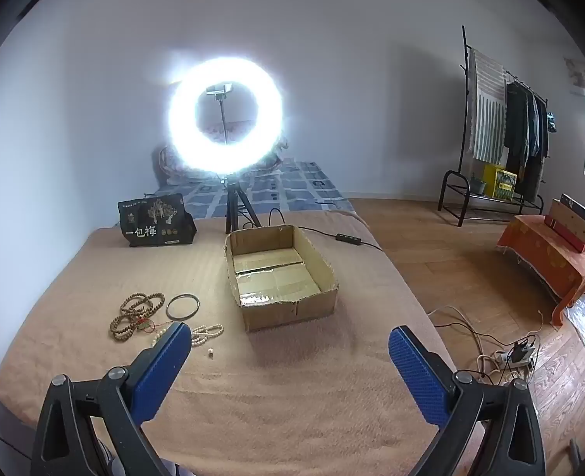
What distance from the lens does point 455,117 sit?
1.600 m

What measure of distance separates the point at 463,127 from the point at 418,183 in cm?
77.9

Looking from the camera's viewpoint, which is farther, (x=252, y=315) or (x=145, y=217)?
(x=145, y=217)

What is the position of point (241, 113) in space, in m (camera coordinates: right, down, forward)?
(-0.356, -0.903, 1.524)

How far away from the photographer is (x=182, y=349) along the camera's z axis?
0.090 m

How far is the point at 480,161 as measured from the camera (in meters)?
1.551

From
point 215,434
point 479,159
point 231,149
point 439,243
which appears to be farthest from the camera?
point 479,159

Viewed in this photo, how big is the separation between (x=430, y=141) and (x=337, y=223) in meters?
1.674

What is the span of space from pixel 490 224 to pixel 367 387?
84.87 inches

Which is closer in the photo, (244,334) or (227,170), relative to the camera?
(244,334)

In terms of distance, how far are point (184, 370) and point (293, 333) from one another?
18.5 centimetres

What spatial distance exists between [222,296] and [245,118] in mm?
1482

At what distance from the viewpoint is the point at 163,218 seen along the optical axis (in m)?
0.599

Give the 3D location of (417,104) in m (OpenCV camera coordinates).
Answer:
(1.045, -1.136, 1.575)

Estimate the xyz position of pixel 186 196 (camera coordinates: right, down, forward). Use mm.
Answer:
(-500, -201, 1047)

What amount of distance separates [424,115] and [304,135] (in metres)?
1.068

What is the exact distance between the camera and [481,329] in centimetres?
68.1

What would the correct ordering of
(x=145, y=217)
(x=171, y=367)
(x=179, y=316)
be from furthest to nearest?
(x=145, y=217), (x=179, y=316), (x=171, y=367)

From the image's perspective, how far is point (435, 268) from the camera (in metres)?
1.063

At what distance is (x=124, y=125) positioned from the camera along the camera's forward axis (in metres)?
0.837

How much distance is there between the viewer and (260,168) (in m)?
1.318

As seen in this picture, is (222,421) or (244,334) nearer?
(222,421)

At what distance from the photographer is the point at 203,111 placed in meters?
1.463
